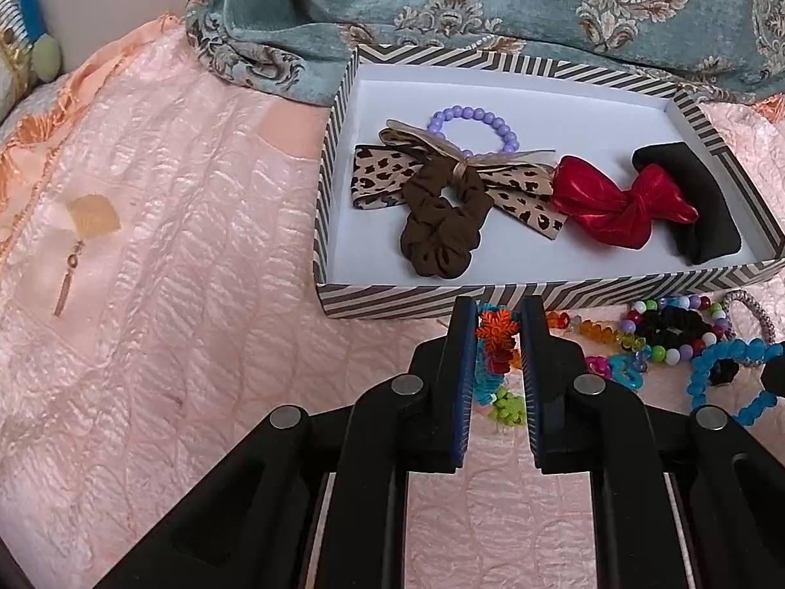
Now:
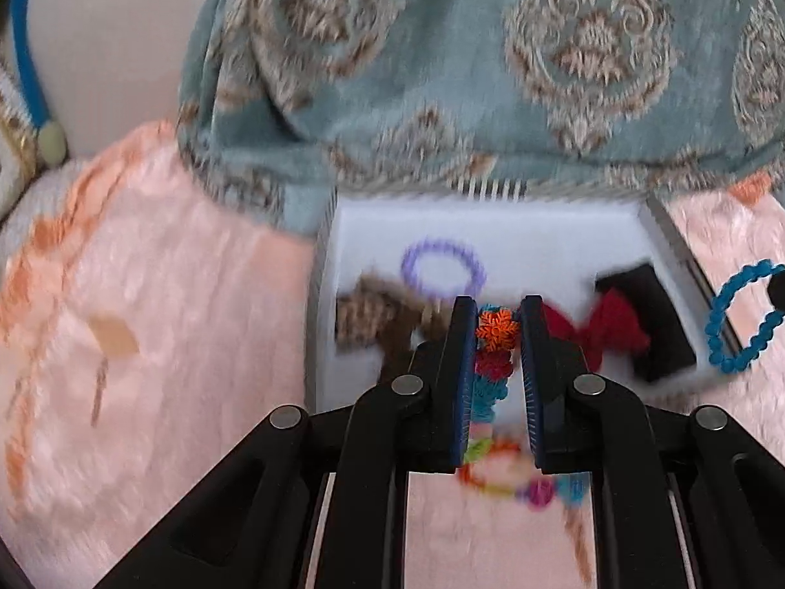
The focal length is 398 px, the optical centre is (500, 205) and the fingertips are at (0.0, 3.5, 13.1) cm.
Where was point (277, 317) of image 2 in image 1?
[284, 179]
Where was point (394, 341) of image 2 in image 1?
[422, 196]
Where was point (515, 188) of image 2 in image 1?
[545, 65]
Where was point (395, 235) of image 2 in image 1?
[419, 101]
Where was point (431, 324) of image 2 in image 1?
[464, 179]
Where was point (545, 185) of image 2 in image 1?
[574, 68]
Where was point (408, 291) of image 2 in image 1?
[438, 143]
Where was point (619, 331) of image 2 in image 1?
[666, 202]
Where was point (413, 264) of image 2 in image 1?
[440, 127]
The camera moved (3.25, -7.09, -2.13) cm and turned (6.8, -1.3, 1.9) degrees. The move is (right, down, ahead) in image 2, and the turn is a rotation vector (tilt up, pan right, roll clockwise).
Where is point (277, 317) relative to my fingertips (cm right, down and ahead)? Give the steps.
Same point in image 1: (284, 179)
Lens distortion: too large to triangulate
Estimated depth ≈ 26.2 cm
Right of the camera ≈ -17.1 cm
Down from the camera ≈ 8.6 cm
From the fingertips = (right, down, depth) - fingertips = (-17.1, 8.6, 26.2) - (0.0, 3.5, 13.1) = (-17.1, 5.1, 13.1) cm
Between the fingers? no
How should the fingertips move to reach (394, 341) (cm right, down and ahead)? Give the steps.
Same point in image 1: (422, 196)
Lens distortion: too large to triangulate
Estimated depth ≈ 25.4 cm
Right of the camera ≈ -7.2 cm
Down from the camera ≈ 9.3 cm
From the fingertips = (right, down, depth) - fingertips = (-7.2, 9.3, 25.4) - (0.0, 3.5, 13.1) = (-7.2, 5.8, 12.3) cm
Between the fingers? no
